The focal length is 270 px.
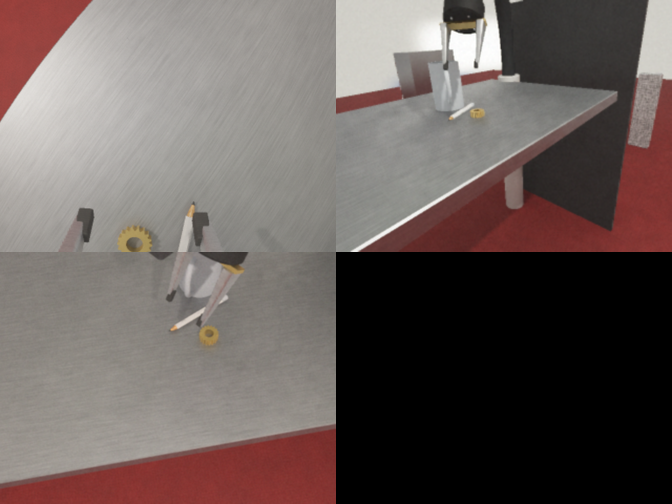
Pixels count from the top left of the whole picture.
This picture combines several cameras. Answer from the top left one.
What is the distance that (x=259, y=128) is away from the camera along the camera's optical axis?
260 mm

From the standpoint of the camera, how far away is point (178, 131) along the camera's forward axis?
25.4 centimetres

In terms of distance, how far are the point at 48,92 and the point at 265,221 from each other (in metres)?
0.250

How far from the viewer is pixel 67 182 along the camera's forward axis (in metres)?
0.242

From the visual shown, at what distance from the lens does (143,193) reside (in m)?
0.246

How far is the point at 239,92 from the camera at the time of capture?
0.262 metres

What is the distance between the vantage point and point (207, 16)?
0.880ft

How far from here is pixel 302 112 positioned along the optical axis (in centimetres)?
26.5

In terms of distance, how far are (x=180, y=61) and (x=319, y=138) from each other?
0.168 m

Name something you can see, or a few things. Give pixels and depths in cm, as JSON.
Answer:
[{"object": "gear", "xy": [135, 250], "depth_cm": 23.2}, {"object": "pencil", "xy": [183, 247], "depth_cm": 23.5}]

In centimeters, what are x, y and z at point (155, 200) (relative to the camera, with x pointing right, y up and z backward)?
(-1.1, -6.9, -24.6)

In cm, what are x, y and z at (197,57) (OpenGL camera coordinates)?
(2.9, 6.7, -26.3)

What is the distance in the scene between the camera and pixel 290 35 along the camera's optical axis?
27.3cm

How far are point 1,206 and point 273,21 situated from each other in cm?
35.0
